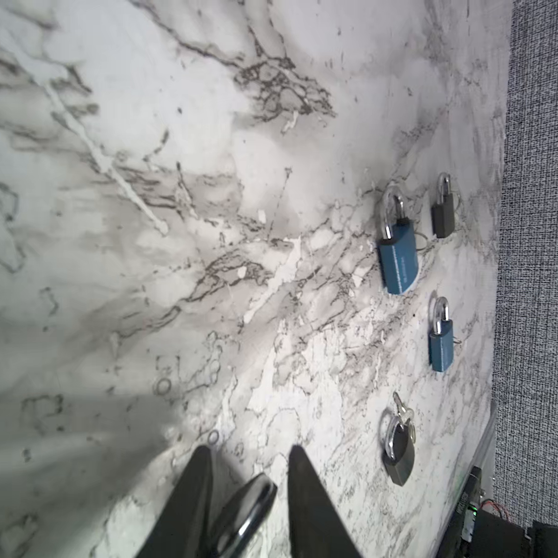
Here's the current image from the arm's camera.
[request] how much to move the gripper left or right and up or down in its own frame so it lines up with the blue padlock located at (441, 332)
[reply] right by 18.4 cm; down by 8.0 cm
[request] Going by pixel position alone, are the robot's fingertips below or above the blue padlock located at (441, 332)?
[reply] below
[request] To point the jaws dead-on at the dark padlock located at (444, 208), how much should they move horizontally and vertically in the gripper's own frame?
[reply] right by 17.4 cm; up by 2.3 cm
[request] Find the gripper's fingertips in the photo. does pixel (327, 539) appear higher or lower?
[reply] lower
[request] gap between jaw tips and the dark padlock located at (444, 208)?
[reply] 27.3 cm
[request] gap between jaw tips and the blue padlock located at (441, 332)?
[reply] 27.0 cm
